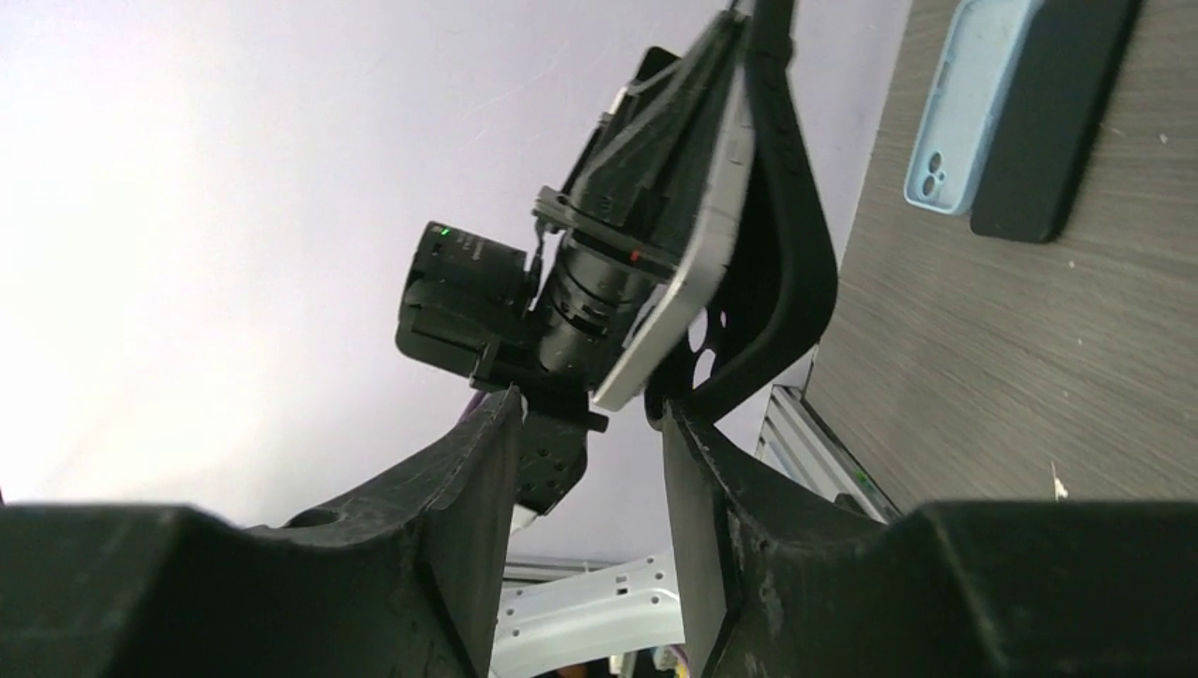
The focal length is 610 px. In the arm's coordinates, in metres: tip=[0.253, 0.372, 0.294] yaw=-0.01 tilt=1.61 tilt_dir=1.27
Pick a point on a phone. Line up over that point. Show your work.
Phone: pixel (1063, 84)
Going straight down, the gripper lands: right of the image
Offset right in the image ≈ 0.067 m (as if seen from straight overhead; perspective puts the point's pixel left of the landing spot)
Offset up in the image ≈ 0.267 m
Image right, in the arm's axes = (cos(yaw), sin(yaw)) = (cos(-0.01), sin(-0.01)) = (1.000, -0.010)
Image up, in the arm's axes = (-sin(yaw), cos(yaw)) = (0.010, 1.000)
Move = offset right × image right + offset up × image up = 0.067 × (1.000, -0.010) + 0.267 × (0.010, 1.000) = (0.070, 0.266) m
New position = tip + move = (0.253, 0.372) + (0.070, 0.266) = (0.323, 0.638) m
Length of the move = √(0.070² + 0.266²) = 0.275 m
Already lined up (within 0.02 m)? 0.275 ≥ 0.02, so no
